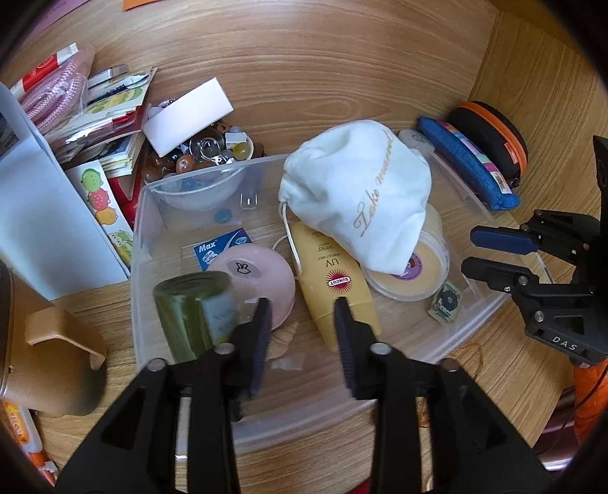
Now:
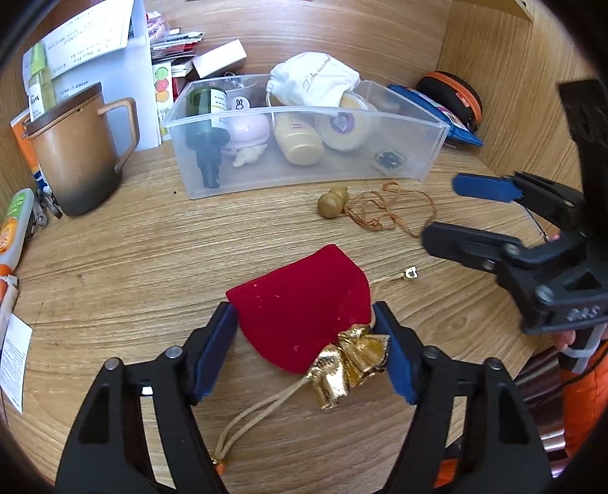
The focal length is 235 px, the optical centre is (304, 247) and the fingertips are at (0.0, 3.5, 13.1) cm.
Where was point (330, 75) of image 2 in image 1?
[399, 195]
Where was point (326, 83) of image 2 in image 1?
[394, 216]
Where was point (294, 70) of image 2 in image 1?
[336, 182]
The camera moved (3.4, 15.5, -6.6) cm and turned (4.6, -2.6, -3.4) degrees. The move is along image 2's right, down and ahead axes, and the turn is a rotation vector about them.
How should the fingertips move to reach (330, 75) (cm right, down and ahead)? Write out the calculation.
In image 1: (399, 195)
Lens distortion: too large to triangulate
Depth by eye ≈ 18.6 cm
Right of the camera ≈ 2.6 cm
Down from the camera ≈ -17.1 cm
Offset = (right, down, depth) - fingertips = (2.6, -17.1, 18.6) - (0.0, 3.5, 13.1) = (2.6, -20.6, 5.5) cm
Between the fingers? no
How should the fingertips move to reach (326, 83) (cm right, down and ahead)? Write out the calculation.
In image 1: (394, 216)
Lens distortion: too large to triangulate
Depth by eye ≈ 18.5 cm
Right of the camera ≈ 2.2 cm
Down from the camera ≈ -15.9 cm
Offset = (right, down, depth) - fingertips = (2.2, -15.9, 18.5) - (0.0, 3.5, 13.1) = (2.2, -19.4, 5.4) cm
Between the fingers? no
